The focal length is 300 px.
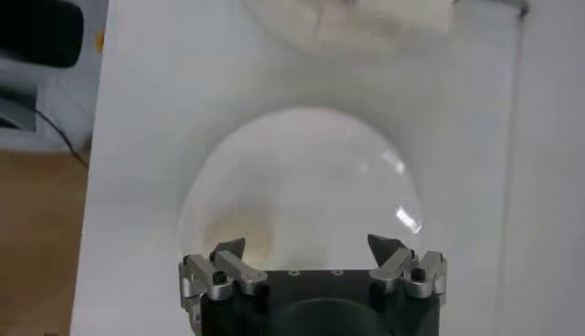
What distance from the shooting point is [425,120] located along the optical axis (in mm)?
436

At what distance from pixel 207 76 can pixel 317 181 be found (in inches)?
7.36

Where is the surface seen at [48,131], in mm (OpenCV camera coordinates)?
(-636, -110, 770)

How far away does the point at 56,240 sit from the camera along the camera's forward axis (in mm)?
1002

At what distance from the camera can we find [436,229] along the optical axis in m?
0.439

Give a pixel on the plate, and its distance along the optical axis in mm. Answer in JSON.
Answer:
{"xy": [302, 164], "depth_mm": 382}

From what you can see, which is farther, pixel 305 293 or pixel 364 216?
pixel 364 216

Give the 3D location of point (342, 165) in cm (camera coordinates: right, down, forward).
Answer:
(6.2, -1.0, 39.6)

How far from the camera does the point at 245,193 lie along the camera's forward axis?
0.365 meters

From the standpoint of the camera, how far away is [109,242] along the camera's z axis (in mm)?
332

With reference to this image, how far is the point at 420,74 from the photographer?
434 mm

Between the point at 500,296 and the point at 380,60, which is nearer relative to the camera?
the point at 380,60

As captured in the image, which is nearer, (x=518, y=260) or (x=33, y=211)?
(x=518, y=260)

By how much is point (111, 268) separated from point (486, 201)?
52.3cm

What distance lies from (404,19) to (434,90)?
111mm

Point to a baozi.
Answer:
[239, 236]

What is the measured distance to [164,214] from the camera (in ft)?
1.136

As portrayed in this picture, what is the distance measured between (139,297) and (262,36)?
342 mm

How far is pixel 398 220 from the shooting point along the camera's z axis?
0.414m
